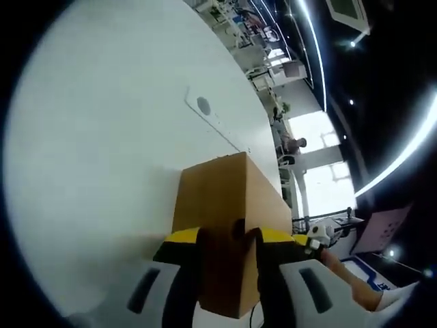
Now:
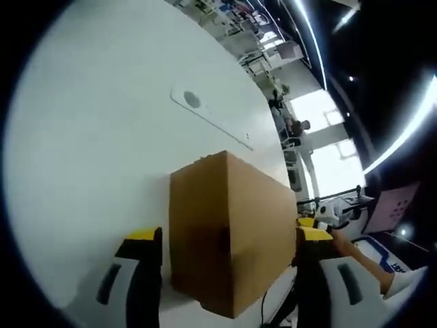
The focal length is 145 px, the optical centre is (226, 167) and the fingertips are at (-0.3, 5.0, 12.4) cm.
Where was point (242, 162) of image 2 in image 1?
[255, 166]
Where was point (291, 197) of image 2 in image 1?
[288, 211]
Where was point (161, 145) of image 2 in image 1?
[173, 145]
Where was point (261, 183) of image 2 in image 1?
[267, 190]
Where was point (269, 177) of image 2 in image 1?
[272, 186]
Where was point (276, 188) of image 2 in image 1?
[277, 198]
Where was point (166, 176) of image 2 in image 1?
[177, 172]
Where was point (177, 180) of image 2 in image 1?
[190, 177]
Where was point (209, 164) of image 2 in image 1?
[228, 162]
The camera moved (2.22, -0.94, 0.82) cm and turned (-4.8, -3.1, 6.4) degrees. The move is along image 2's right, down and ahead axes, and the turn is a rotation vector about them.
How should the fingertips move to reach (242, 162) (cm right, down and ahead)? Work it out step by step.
Same point in image 1: (255, 166)
Lens distortion: small
With the camera's turn undone = (255, 166) rotated by (4.8, 3.1, -6.4) degrees = (262, 150)
Shift in x = 262 - 242 = 20 px
Pixels from centre = 262 - 226 = 36 px
Depth = (focal length * move right - pixels from centre * move ahead) / shift = (145 * 2.22 - 36 * 0.82) / 20 = (321.9 - 29.52) / 20 = 292.38 / 20 = 14.6 cm
Right of the camera = (x - centre x) * depth / focal length = (242 - 226) * 14.6 / 145 = 1.6 cm
Down from the camera = (y - centre y) * depth / focal length = (162 - 167) * 14.6 / 145 = -0.5 cm
From the fingertips = (right, down, depth) - fingertips = (1.6, -0.5, 14.6) - (-0.3, 5.0, 12.4) = (1.9, -5.5, 2.2) cm
Between the fingers? no
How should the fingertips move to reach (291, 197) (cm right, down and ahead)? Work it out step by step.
Same point in image 1: (288, 211)
Lens distortion: small
With the camera's turn undone = (288, 211) rotated by (4.8, 3.1, -6.4) degrees = (300, 191)
Shift in x = 300 - 291 = 9 px, too small to triangulate
Estimated depth: about 30.2 cm
Right of the camera: about 14.9 cm
Down from the camera: about 6.9 cm
From the fingertips = (right, down, depth) - fingertips = (14.9, 6.9, 30.2) - (-0.3, 5.0, 12.4) = (15.2, 1.9, 17.8) cm
Between the fingers? no
